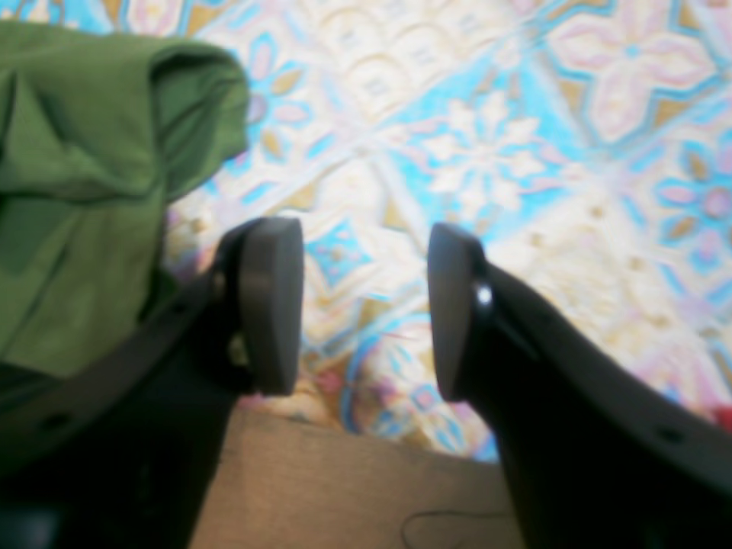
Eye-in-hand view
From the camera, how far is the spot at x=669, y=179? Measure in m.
The camera is 0.218m from the spot at x=669, y=179.
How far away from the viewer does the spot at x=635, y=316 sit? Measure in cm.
It's 21.9cm away.
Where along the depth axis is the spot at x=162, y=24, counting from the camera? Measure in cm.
About 21.7cm from the camera.
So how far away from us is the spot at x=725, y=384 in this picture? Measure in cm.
Roughly 22.0cm.
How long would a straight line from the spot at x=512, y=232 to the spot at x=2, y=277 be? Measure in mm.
About 256mm apart.
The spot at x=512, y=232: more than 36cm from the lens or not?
Nope.
